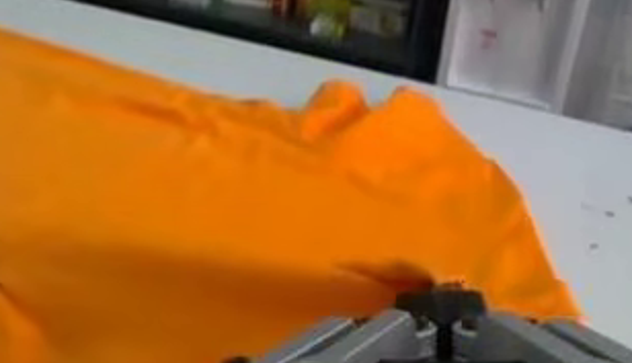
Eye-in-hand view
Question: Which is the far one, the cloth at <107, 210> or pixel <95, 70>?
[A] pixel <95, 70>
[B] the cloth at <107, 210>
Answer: [A] pixel <95, 70>

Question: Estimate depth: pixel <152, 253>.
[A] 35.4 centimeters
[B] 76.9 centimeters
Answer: [A] 35.4 centimeters

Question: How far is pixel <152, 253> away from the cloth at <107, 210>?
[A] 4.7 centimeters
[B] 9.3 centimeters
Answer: [A] 4.7 centimeters

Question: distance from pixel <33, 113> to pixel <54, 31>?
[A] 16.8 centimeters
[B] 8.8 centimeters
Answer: [A] 16.8 centimeters

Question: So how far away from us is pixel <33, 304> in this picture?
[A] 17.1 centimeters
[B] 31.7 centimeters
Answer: [B] 31.7 centimeters

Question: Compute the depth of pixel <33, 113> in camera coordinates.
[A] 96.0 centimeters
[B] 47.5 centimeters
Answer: [B] 47.5 centimeters

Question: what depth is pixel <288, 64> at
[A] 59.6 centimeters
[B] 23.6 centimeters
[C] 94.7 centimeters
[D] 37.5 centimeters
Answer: [A] 59.6 centimeters

